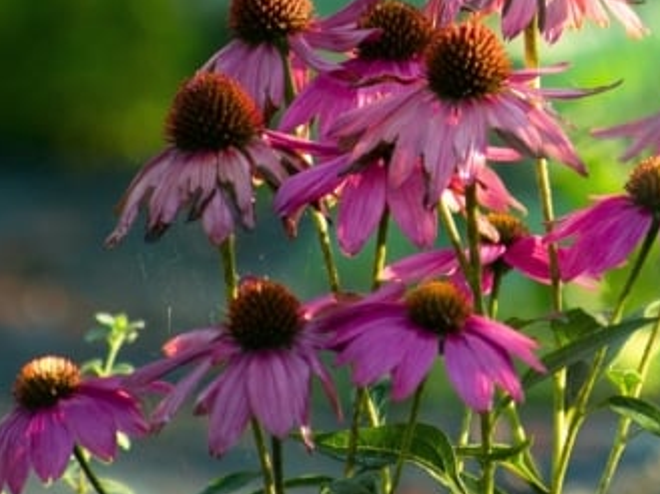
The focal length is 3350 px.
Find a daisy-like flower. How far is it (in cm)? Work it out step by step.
Location: (460, 113)
Endpoints: (327, 135), (586, 93)
Apparent size = √((586 − 327)² + (135 − 93)²) = 262 px
Actual size ≈ 8.1 cm
Depth = focal length × actual size ÷ apparent size = 3350 × 8.1 ÷ 262 = 103.6 cm
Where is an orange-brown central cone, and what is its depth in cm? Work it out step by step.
Location: (211, 115)
Endpoints: (165, 121), (259, 111)
Apparent size = √((259 − 165)² + (121 − 111)²) = 95 px
Actual size ≈ 3.0 cm
Depth = focal length × actual size ÷ apparent size = 3350 × 3.0 ÷ 95 = 105.8 cm
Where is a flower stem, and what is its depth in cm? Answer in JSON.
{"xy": [620, 436], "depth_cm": 110.6}
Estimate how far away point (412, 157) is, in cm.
101.8
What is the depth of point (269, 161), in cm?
105.8
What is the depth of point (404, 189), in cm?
105.6
